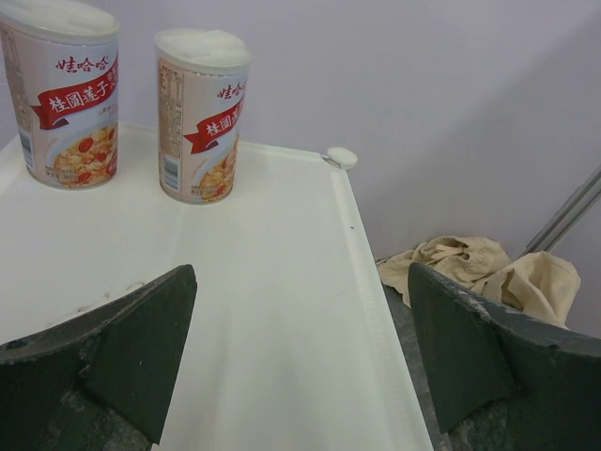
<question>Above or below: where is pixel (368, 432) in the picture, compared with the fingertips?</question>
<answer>below</answer>
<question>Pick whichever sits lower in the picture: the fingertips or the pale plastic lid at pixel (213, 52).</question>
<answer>the fingertips</answer>
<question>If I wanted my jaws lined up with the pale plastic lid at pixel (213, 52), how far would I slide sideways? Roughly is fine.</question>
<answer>6 centimetres left</answer>
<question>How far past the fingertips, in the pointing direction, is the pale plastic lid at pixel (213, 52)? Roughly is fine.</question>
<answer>about 17 centimetres</answer>
